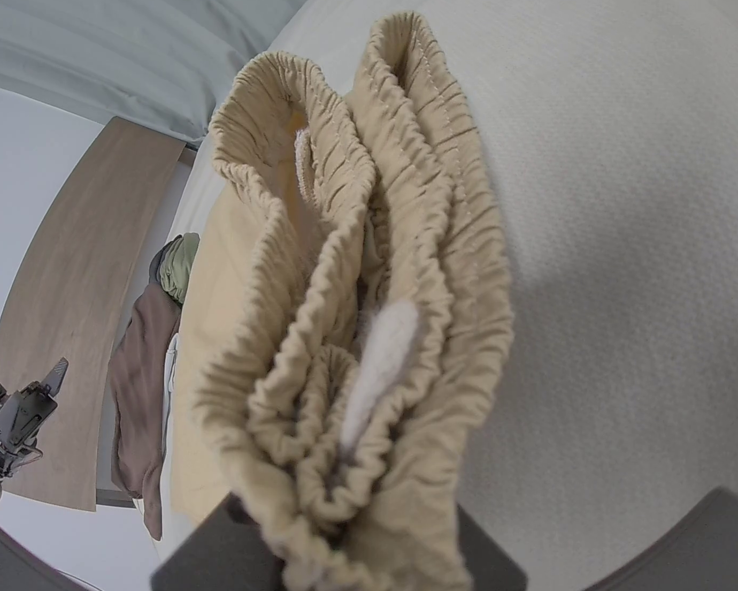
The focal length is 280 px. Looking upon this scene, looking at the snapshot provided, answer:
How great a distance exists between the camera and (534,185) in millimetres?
74

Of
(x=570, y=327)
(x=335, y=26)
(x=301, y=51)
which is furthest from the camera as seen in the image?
(x=301, y=51)

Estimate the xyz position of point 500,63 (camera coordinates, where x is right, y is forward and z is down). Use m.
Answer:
(0.057, 0.086, -0.092)

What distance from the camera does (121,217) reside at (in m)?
0.754

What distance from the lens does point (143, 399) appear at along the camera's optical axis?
0.314m

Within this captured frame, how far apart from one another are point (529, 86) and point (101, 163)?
136.4 centimetres

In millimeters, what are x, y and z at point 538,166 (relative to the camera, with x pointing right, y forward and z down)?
(53, 74, -38)

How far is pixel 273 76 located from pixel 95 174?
123.3 cm

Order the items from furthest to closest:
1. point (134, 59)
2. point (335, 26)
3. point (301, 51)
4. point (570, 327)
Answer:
point (134, 59) → point (301, 51) → point (335, 26) → point (570, 327)

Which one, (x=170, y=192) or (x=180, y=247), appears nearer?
(x=180, y=247)

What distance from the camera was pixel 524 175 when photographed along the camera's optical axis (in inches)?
3.02

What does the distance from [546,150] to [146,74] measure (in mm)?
1431

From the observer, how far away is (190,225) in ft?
1.671

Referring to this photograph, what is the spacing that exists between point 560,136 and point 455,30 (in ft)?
0.317

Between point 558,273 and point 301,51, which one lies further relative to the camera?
point 301,51

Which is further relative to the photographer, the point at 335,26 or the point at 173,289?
the point at 173,289

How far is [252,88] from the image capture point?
93mm

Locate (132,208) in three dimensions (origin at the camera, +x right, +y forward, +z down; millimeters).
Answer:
(-892, 795, -322)

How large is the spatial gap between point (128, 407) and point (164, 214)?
34.44 inches

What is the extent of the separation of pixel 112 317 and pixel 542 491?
1.043m

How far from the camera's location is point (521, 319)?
0.235 ft

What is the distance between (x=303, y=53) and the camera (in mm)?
304

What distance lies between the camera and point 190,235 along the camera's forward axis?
16.37 inches
